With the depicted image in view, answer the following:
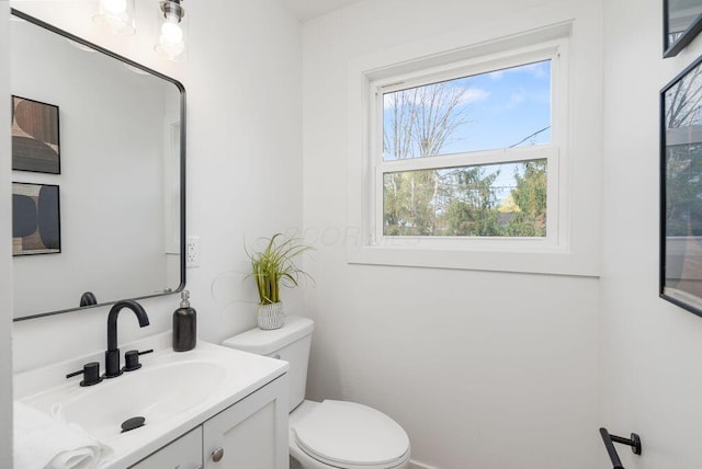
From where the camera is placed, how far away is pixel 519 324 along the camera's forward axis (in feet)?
4.58

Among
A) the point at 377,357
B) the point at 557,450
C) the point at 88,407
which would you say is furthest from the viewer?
the point at 377,357

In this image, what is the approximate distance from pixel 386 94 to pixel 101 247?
4.85ft

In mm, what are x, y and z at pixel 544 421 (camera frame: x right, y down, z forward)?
(801, 774, 1354)

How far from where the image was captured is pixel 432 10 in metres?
1.53

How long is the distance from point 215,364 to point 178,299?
12.6 inches

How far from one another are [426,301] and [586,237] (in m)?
0.70

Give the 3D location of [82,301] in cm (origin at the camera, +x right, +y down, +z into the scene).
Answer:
(-80, 20, 98)

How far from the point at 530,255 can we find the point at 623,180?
1.50 ft

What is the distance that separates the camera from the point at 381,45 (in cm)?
166

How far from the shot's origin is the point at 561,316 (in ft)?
4.33

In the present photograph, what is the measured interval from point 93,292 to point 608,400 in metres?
1.75

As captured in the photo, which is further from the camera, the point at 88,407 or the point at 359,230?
the point at 359,230

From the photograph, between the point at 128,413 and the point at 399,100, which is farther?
the point at 399,100

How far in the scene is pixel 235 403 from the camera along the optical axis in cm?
89

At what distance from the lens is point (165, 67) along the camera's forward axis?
118 cm

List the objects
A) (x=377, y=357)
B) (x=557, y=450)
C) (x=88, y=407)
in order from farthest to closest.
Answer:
(x=377, y=357) → (x=557, y=450) → (x=88, y=407)

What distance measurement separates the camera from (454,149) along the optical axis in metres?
1.63

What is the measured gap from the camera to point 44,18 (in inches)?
35.1

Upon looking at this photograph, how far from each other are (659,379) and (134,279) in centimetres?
149

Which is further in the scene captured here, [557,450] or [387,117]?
[387,117]

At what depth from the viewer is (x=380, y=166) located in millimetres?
1783

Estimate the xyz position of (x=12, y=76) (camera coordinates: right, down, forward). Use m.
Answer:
(-0.89, -0.42, 0.86)
